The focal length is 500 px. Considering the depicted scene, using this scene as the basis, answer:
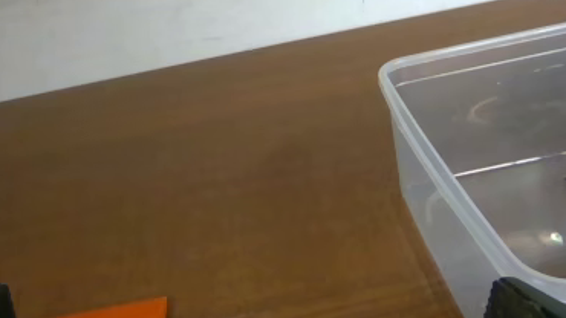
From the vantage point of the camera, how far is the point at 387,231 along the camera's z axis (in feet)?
1.09

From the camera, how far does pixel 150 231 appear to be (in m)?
0.37

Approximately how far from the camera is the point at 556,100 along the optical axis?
338 mm

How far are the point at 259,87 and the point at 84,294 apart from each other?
0.28m

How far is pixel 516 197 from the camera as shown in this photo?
1.120 feet

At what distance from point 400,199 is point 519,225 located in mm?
76

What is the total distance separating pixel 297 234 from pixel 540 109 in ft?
0.60

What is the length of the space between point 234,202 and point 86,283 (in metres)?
0.12

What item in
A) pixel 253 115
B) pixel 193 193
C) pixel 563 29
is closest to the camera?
pixel 563 29

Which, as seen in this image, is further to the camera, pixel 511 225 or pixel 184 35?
pixel 184 35

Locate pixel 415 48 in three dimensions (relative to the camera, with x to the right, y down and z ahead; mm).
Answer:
(142, -121, 540)

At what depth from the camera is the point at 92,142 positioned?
48.7 centimetres

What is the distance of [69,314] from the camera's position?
0.32 m

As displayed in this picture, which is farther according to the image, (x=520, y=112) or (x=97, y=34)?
(x=97, y=34)

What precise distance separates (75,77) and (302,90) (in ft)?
0.97

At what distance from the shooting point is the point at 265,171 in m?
0.41

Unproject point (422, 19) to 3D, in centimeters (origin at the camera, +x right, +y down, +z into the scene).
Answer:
(16.6, -16.8, 59.6)

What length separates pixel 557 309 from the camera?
0.08m

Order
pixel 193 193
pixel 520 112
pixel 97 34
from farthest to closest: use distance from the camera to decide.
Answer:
pixel 97 34
pixel 193 193
pixel 520 112

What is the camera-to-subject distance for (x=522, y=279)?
0.610 ft

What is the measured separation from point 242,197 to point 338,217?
0.255 feet

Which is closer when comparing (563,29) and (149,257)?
(563,29)

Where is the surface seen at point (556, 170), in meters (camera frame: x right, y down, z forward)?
(0.189, 0.007, 0.355)
